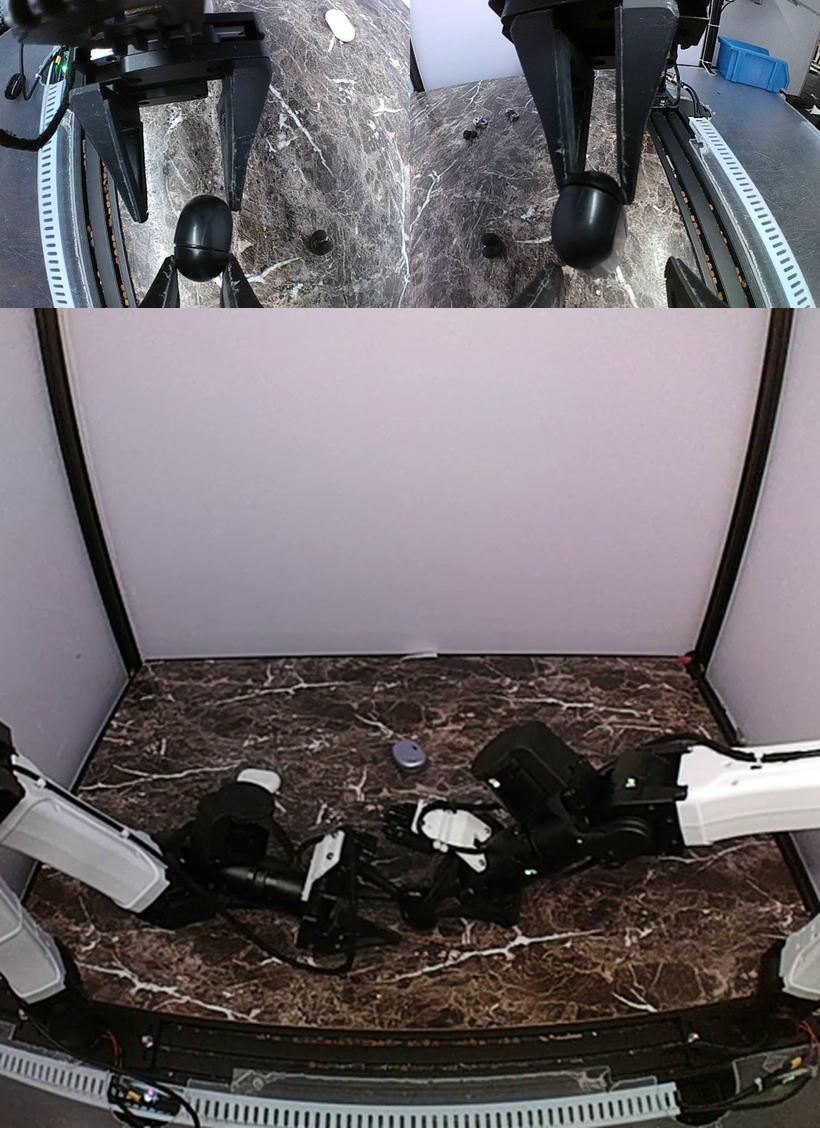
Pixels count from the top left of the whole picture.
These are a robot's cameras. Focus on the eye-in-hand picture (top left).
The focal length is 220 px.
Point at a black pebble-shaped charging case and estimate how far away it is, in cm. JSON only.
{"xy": [202, 236], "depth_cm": 7.8}
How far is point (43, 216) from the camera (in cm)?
23.4
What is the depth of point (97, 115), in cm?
9.4
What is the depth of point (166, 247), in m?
0.213
